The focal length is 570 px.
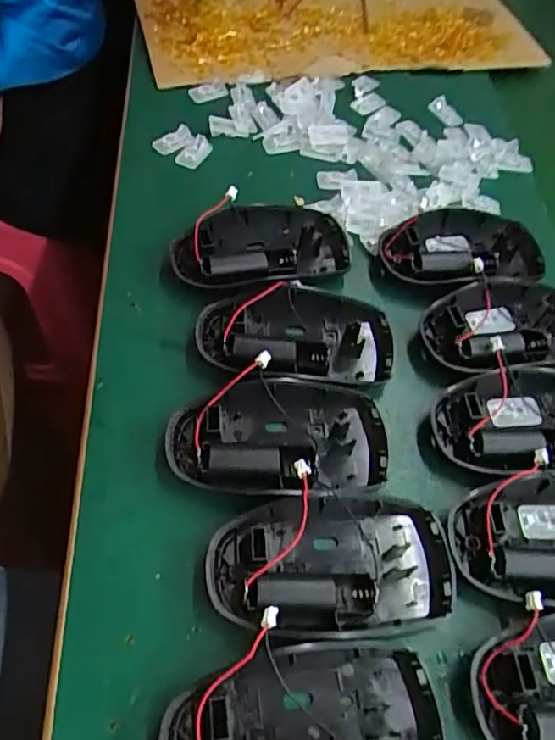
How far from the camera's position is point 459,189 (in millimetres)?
398

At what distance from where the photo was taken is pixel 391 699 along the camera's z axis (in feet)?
0.733

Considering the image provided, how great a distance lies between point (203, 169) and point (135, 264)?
0.102m

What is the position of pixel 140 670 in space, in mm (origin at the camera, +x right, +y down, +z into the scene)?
(-55, 121, 224)

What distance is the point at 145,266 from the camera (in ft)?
1.096

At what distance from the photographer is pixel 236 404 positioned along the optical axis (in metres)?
0.280

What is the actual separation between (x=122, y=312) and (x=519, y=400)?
0.225 metres

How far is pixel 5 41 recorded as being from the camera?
22.71 inches

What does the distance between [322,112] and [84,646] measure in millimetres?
381

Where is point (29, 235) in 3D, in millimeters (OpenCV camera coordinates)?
(-314, -170, 723)

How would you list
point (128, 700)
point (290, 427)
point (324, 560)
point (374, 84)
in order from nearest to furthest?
point (128, 700)
point (324, 560)
point (290, 427)
point (374, 84)

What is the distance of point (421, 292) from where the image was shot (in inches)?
13.11

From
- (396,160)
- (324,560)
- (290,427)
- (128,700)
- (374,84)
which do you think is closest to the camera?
(128,700)

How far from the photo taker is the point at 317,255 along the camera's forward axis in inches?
13.79

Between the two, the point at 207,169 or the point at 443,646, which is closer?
the point at 443,646

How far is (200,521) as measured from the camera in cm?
25.7

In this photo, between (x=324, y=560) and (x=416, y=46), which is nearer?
(x=324, y=560)

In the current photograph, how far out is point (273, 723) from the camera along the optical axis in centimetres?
21.6

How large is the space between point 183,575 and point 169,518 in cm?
2.8

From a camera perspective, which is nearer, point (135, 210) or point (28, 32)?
point (135, 210)

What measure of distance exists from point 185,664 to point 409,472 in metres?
0.134

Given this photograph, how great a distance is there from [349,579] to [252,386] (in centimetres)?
10.1

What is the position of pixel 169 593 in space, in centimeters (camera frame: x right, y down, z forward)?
(-4.6, 9.5, 23.9)
